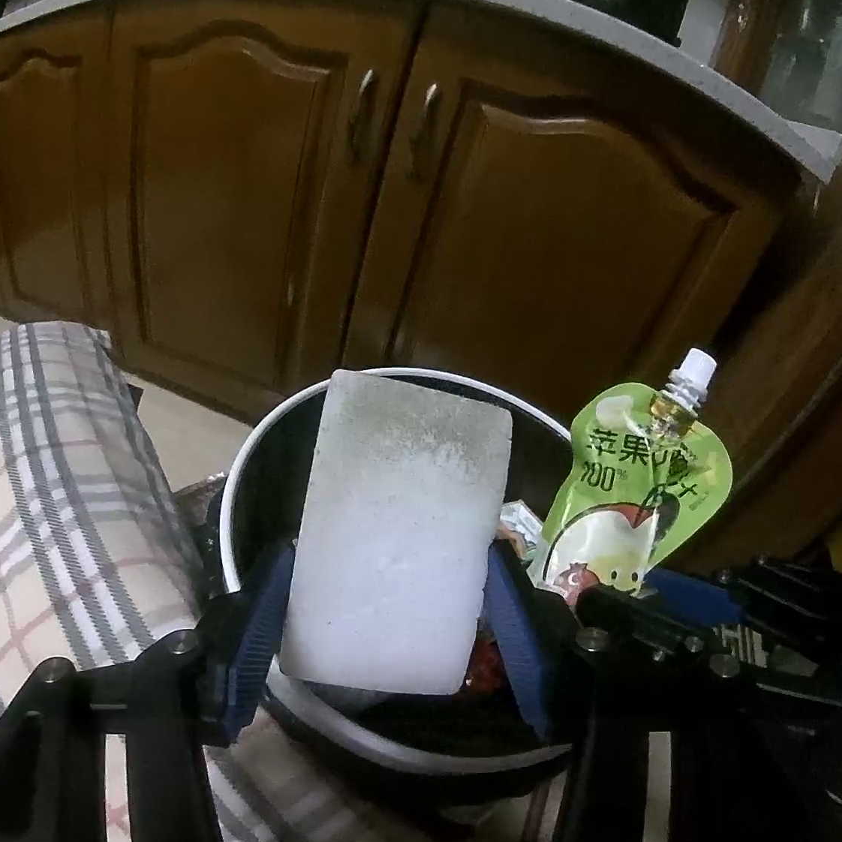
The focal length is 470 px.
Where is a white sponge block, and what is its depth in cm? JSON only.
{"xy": [410, 464], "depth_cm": 12.3}
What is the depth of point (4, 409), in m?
0.182
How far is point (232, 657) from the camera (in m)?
0.073
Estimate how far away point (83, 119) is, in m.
0.469
